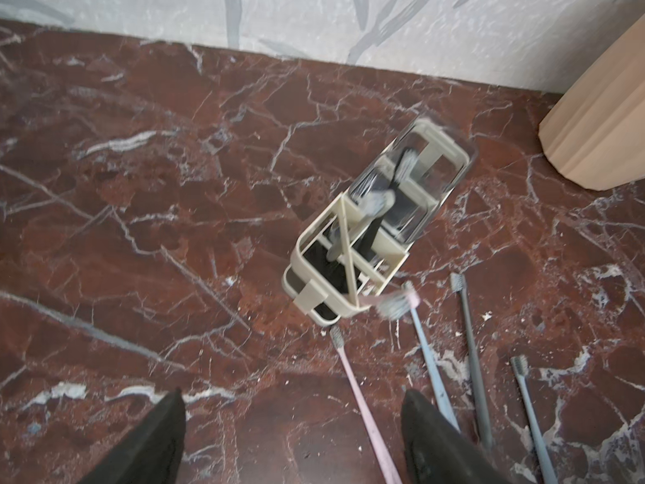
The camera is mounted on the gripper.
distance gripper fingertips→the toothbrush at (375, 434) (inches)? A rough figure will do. approximately 10 inches
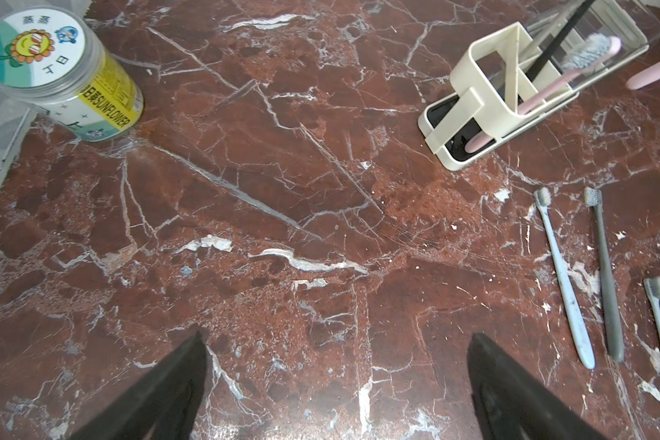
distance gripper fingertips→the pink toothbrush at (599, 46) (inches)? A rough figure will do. approximately 8 inches
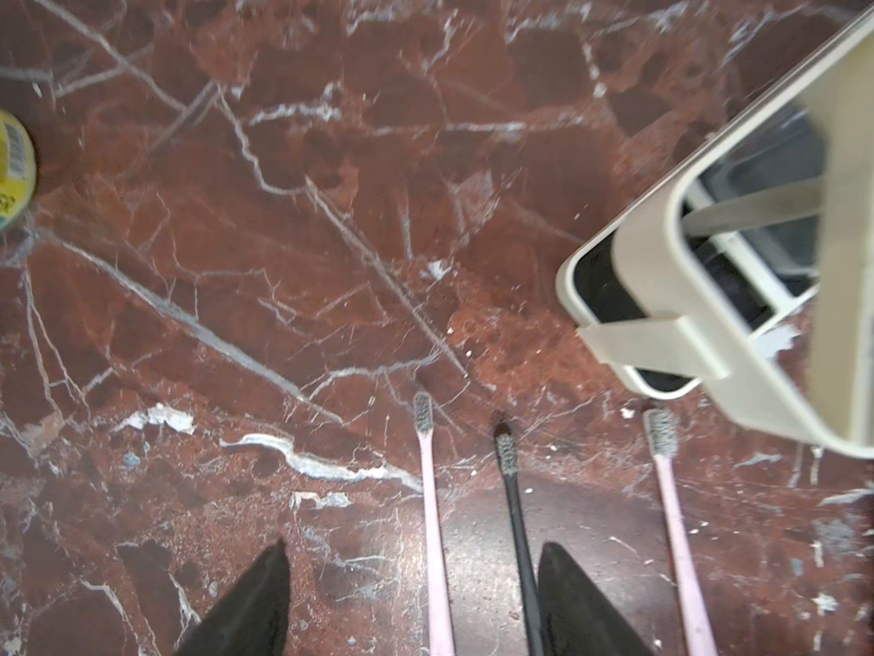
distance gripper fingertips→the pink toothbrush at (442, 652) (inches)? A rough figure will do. approximately 7 inches
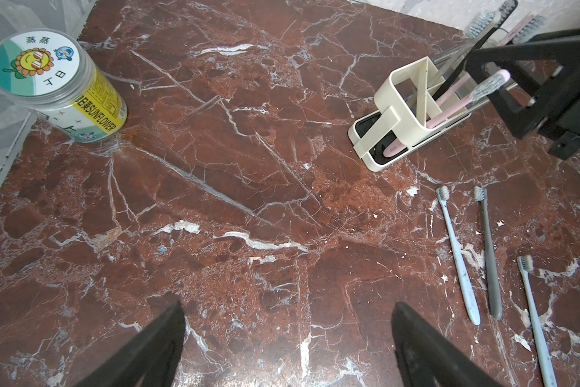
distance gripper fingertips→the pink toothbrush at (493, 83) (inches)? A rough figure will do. approximately 9 inches
